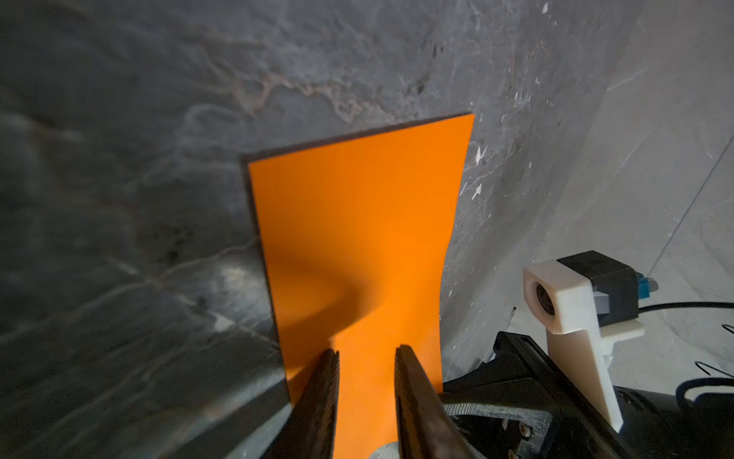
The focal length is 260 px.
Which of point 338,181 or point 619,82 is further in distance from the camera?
point 619,82

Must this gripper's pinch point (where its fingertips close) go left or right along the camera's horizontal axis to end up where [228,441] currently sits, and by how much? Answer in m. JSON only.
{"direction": "left", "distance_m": 0.038}

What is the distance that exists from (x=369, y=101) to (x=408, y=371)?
7.6 centimetres

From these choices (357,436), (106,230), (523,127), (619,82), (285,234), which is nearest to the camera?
(106,230)

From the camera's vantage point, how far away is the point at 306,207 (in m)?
0.063

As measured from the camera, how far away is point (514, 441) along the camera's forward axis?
0.163 meters

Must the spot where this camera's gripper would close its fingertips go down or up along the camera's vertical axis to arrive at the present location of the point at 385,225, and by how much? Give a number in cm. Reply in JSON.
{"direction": "up", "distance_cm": 4.9}

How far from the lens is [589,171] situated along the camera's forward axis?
0.531 meters

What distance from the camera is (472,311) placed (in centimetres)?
26.4

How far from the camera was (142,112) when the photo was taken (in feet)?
0.120

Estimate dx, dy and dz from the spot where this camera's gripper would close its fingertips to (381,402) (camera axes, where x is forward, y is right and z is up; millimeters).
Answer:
(54, 9, -49)

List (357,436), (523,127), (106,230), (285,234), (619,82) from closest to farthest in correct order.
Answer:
(106,230) → (285,234) → (357,436) → (523,127) → (619,82)

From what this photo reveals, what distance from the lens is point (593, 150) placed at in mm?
522

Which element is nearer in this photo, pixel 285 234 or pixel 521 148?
pixel 285 234

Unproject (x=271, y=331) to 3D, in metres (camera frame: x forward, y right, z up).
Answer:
(0.070, -0.026, -0.029)

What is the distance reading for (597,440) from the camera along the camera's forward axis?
0.139 meters

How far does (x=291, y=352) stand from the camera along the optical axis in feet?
0.253

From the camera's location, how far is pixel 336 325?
0.088 m

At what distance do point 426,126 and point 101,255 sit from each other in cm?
8.5

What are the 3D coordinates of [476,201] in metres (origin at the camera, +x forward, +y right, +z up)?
(0.155, 0.067, 0.009)

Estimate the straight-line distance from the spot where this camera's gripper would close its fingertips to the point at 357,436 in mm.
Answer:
76

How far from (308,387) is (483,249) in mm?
173

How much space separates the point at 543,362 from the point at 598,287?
3.10 inches

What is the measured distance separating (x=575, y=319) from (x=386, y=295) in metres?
0.112

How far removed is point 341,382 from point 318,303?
0.048m

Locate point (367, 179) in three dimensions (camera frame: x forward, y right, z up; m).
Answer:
(0.075, 0.000, 0.010)

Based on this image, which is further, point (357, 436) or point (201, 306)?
point (357, 436)
